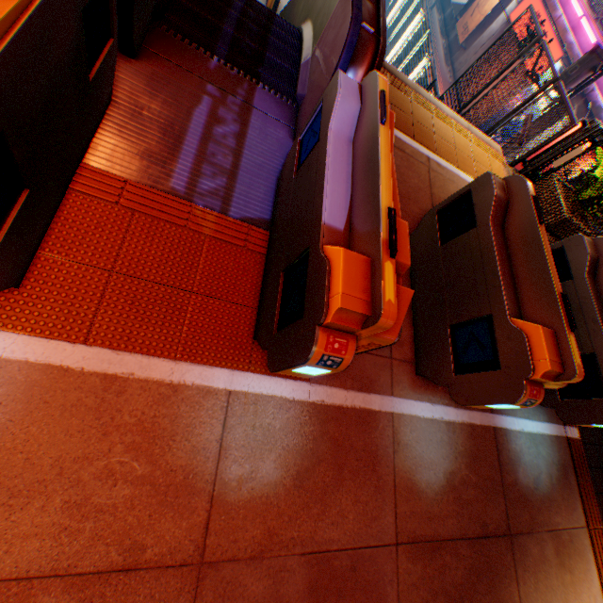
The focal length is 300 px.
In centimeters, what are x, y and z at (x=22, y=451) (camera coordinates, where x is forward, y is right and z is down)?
(157, -145, 78)

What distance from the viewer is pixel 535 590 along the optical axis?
2.92 metres

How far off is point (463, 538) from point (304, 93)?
4.69 m

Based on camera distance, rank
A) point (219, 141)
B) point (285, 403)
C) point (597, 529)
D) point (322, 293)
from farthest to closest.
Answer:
point (597, 529)
point (219, 141)
point (285, 403)
point (322, 293)

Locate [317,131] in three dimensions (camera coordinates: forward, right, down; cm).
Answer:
(233, 13, -131)

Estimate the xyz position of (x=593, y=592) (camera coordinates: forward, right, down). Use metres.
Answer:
(3.29, 3.19, 3.18)

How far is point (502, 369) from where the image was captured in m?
2.31

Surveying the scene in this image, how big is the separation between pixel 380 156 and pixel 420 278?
1.87 meters

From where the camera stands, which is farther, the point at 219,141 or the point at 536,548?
the point at 536,548

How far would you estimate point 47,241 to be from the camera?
6.23ft

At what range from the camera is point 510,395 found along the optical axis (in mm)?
2223

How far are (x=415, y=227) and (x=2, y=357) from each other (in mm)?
3978

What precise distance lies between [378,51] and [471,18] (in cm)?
2829

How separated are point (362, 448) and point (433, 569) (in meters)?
1.14

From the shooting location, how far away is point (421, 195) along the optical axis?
4145 mm

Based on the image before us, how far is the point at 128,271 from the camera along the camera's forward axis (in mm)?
2068

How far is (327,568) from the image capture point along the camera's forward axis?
2.09 m

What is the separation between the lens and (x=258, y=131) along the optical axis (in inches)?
119

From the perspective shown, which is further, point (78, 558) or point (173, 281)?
point (173, 281)

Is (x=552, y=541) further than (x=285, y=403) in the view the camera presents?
Yes

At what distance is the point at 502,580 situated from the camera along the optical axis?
9.07 ft

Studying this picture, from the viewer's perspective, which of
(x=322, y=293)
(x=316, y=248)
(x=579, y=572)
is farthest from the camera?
(x=579, y=572)

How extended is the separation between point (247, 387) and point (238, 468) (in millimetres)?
525
